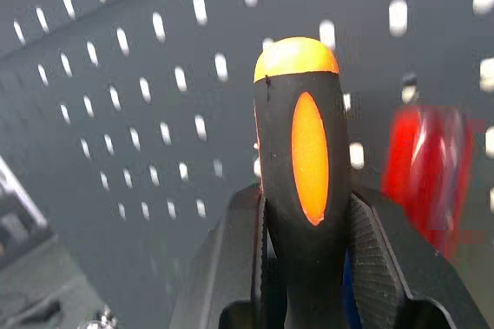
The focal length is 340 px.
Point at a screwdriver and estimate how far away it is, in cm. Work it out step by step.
Position in the image: (299, 127)
Edge pixels: (267, 204), (349, 196)
Size in pixels = sqrt((349 - 267)^2 + (204 - 196)^2) = 82 px
Physical size ≈ 2.0 cm
Distance from the camera = focal length * physical size / size in pixels = 340 * 2.0 / 82 = 8.3 cm
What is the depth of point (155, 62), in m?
0.156
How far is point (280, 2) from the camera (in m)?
0.123
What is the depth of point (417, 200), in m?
0.104
